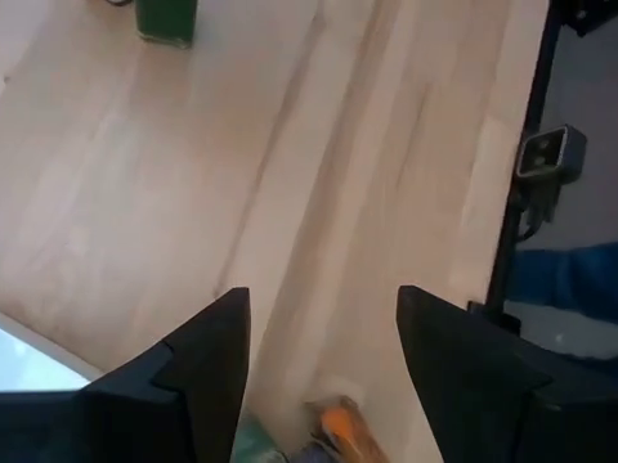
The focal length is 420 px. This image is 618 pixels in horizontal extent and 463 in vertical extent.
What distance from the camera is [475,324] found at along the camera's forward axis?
82 mm

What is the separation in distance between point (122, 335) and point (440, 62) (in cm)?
36.9

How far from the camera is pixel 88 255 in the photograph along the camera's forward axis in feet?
0.92

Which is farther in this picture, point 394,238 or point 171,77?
point 394,238

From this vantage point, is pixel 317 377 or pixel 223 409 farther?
pixel 317 377

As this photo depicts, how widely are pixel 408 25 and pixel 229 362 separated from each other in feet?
1.32

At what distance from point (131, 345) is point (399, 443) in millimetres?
224

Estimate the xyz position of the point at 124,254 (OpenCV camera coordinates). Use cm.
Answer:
(-13.2, 1.6, 28.9)

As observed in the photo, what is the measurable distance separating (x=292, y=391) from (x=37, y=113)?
10.85 inches

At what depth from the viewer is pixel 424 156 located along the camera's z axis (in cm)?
38.6

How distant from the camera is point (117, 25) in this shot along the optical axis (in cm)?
31.0

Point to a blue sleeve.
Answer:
[605,283]

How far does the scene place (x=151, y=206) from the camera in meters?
0.30

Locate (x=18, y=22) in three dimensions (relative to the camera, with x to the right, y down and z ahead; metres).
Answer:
(-0.210, -0.152, 0.287)

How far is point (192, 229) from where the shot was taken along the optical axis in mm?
307

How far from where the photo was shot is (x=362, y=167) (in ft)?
1.19

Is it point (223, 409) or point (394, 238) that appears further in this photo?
point (394, 238)

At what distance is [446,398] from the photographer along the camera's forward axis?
8.2 centimetres
